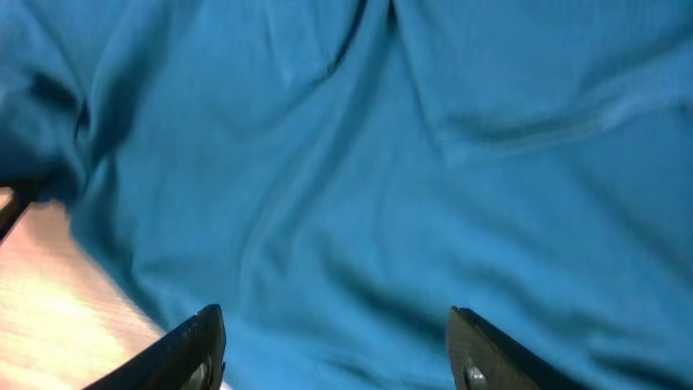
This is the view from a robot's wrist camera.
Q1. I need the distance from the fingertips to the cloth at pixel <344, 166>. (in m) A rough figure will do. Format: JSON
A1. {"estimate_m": 0.18}

